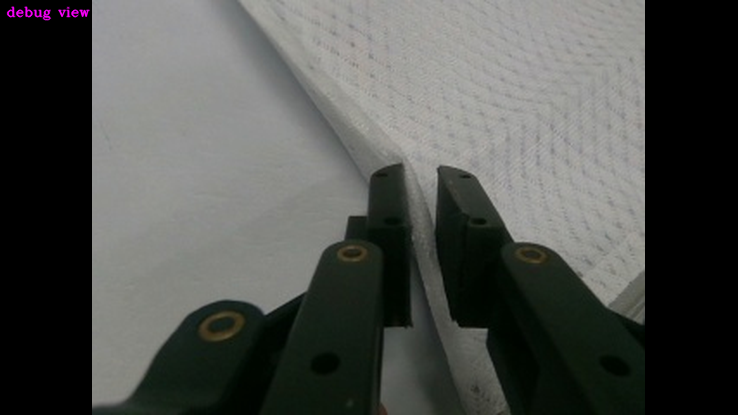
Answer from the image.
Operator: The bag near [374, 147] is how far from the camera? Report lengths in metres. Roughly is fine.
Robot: approx. 0.11 meters
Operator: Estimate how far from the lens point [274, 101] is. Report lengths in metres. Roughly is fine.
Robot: approx. 0.12 meters
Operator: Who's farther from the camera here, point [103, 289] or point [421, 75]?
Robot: point [421, 75]
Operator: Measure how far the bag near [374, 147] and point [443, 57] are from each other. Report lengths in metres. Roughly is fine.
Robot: approx. 0.05 meters
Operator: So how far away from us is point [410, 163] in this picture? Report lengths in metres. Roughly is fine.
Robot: approx. 0.11 meters
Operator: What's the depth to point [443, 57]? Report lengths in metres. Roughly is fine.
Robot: approx. 0.13 meters
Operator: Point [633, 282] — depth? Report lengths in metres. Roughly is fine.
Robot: approx. 0.10 meters
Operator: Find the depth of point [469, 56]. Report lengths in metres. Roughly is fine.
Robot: approx. 0.13 meters
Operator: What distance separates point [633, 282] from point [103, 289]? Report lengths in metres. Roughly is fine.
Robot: approx. 0.15 meters
